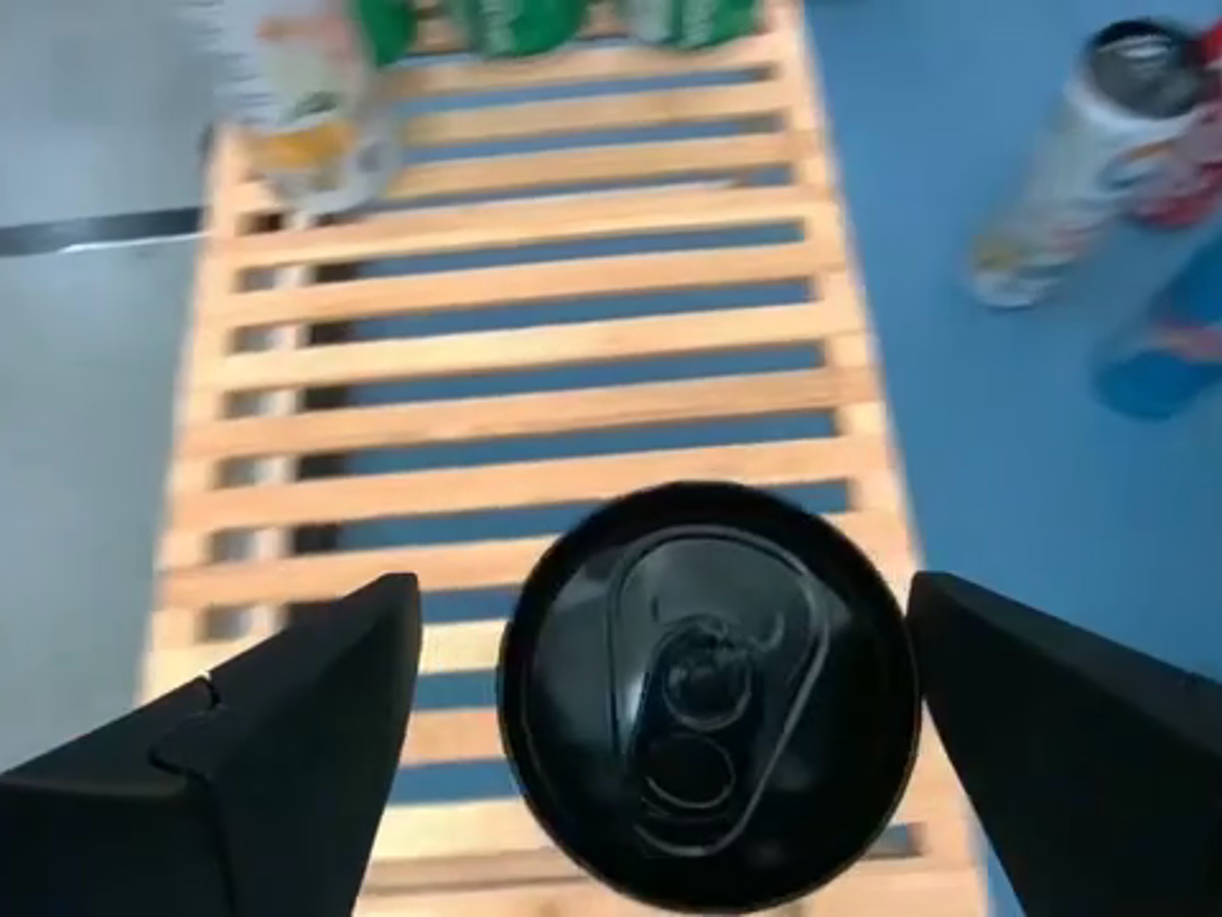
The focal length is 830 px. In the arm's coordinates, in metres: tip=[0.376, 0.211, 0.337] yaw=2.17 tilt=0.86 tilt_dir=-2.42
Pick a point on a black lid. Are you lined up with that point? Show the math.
Black lid: at (709, 686)
Spot straight below the gripper: (663, 609)
Offset right in the image: about 0.005 m
Offset up in the image: about -0.011 m
Image right, in the arm's axes = (cos(yaw), sin(yaw)) = (cos(2.17), sin(2.17)) = (-0.564, 0.826)
Image up, in the arm's axes = (-sin(yaw), cos(yaw)) = (-0.826, -0.564)
Move = offset right * image right + offset up * image up = 0.005 * (-0.564, 0.826) + (-0.011) * (-0.826, -0.564) = (0.006, 0.010) m
Goal = tip + move = (0.376, 0.211) + (0.006, 0.010) = (0.382, 0.221) m
Length of the move = sqrt(0.006^2 + 0.010^2) = 0.012 m
Lined up (within 0.02 m)? 0.012 < 0.02, so yes
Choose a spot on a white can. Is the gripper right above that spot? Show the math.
White can: at (306, 103)
Spot straight below the gripper: (663, 609)
Offset right in the image: about -0.117 m
Offset up in the image: about 0.208 m
Image right, in the arm's axes = (cos(yaw), sin(yaw)) = (cos(2.17), sin(2.17)) = (-0.564, 0.826)
Image up, in the arm's axes = (-sin(yaw), cos(yaw)) = (-0.826, -0.564)
Move = offset right * image right + offset up * image up = -0.117 * (-0.564, 0.826) + 0.208 * (-0.826, -0.564) = (-0.106, -0.214) m
Goal = tip + move = (0.376, 0.211) + (-0.106, -0.214) = (0.270, -0.003) m
Length of the move = sqrt((-0.106)^2 + (-0.214)^2) = 0.239 m
Lined up (within 0.02 m)? 0.239 >= 0.02, so no
